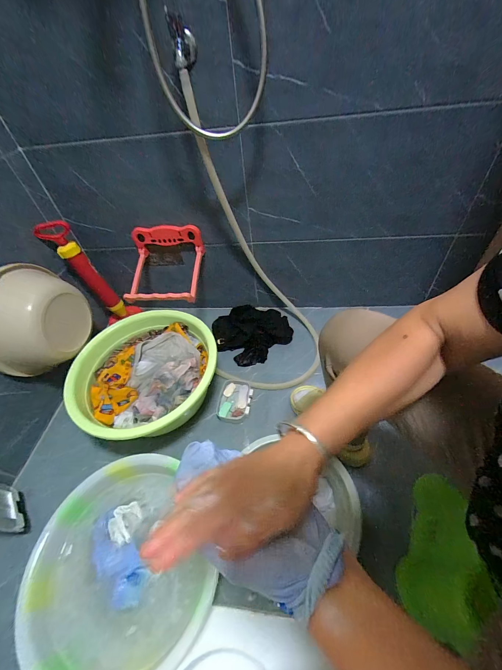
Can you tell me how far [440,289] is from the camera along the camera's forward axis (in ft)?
3.02

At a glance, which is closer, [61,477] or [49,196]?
[61,477]

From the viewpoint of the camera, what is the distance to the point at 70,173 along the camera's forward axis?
2.543 ft

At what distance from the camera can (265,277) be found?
98.7 centimetres

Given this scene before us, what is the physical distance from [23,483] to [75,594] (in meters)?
0.36

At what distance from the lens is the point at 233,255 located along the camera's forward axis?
36.67 inches

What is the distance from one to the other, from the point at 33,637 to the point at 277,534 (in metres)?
0.57

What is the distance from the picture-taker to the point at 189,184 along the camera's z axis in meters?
0.72

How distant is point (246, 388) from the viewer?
818mm

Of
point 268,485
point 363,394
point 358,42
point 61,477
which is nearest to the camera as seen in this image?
point 268,485

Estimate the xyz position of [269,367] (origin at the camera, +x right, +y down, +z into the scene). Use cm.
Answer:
(6.3, 10.6, 88.9)

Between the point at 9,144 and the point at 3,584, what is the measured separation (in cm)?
105.6

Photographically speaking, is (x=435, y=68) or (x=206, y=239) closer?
(x=435, y=68)

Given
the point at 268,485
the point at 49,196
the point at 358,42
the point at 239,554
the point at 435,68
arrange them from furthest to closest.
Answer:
1. the point at 49,196
2. the point at 435,68
3. the point at 358,42
4. the point at 268,485
5. the point at 239,554

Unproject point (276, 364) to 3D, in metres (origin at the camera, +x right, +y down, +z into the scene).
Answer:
(0.085, 0.097, 0.893)

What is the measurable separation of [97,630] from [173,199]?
953mm

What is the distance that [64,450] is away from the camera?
2.484 feet

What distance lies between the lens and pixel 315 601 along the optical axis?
18.9 cm

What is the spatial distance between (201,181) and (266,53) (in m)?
0.31

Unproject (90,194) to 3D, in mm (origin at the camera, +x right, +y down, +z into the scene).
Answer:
(-486, -427, 816)

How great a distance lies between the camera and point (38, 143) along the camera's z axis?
723mm

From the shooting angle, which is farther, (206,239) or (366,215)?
(206,239)

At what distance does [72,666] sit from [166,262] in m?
0.95
